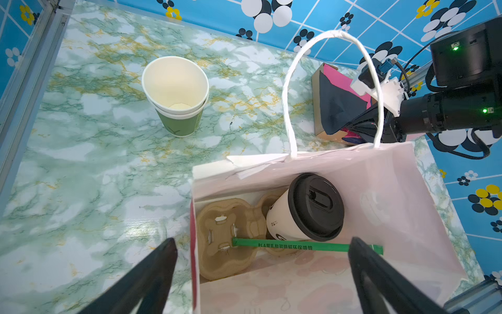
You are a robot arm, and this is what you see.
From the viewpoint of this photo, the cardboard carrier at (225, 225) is 32.3 cm away.
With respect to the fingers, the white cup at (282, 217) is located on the right.
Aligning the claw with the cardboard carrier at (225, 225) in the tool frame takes 6.1 cm to the left and 17.8 cm down.
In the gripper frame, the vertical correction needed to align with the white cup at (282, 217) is 11.5 cm down.
